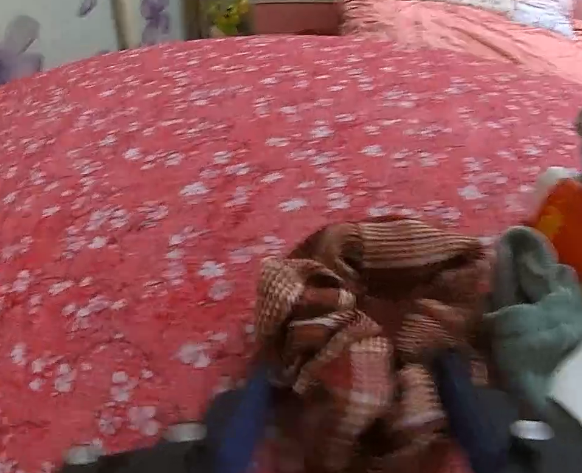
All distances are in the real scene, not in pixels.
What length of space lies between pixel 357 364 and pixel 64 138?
0.914ft

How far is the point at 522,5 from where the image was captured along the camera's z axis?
1.465 meters

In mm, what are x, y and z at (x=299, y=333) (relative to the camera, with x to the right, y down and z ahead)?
(2, 29, 109)

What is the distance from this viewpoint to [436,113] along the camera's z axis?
25.1 centimetres

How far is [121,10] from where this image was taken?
1.182 metres

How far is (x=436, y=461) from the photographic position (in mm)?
103

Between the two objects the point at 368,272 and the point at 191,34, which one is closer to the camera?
the point at 368,272

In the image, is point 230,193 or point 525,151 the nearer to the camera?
point 230,193

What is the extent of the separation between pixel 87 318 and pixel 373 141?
186 mm

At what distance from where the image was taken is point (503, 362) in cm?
11.1

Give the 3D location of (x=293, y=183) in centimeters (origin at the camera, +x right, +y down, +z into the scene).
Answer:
(0.1, -2.8, 19.8)

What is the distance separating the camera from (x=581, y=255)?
130mm

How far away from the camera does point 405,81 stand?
0.288 m

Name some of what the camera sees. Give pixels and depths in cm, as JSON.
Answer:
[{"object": "green cloth", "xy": [538, 310], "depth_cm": 10.9}, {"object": "crumpled brown checked cloth", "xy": [363, 310], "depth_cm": 11.9}, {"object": "red flowered bedspread", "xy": [118, 238], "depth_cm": 17.7}]

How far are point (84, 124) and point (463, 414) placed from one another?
1.025ft

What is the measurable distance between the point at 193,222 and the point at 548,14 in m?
2.277

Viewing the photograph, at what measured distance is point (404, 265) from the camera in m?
0.124

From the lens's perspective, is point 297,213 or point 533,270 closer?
point 533,270
